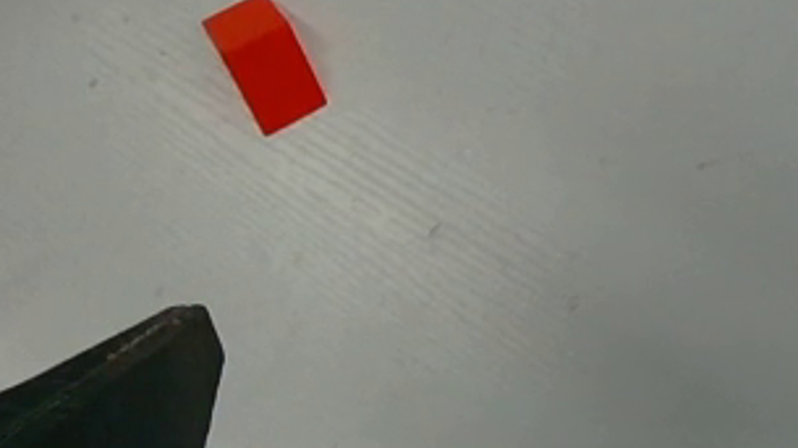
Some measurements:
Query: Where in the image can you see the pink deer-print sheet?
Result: This image doesn't seem to have a pink deer-print sheet in it.
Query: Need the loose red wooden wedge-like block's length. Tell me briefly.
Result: The actual length of the loose red wooden wedge-like block is close to 45 millimeters.
